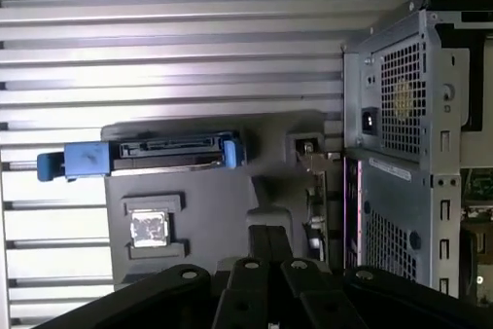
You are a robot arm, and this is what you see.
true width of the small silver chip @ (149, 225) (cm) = 3.6
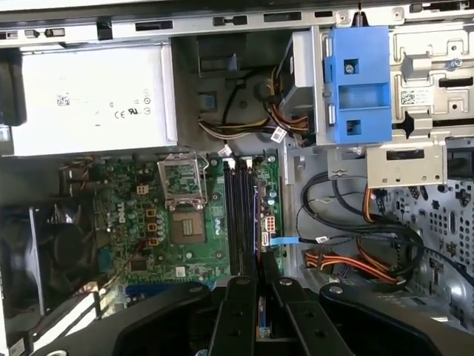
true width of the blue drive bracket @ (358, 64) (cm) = 4.5
